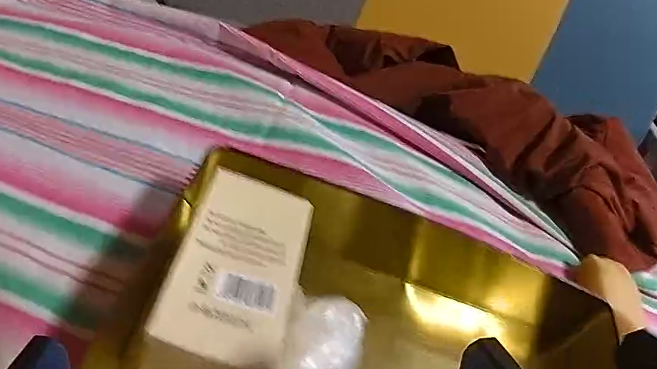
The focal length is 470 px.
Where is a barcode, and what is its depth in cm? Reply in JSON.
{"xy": [237, 288], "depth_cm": 18.6}
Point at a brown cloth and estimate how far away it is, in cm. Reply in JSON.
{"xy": [582, 168], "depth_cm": 34.8}
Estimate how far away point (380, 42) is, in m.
0.56
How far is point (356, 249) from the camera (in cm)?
26.9
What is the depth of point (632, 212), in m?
0.40
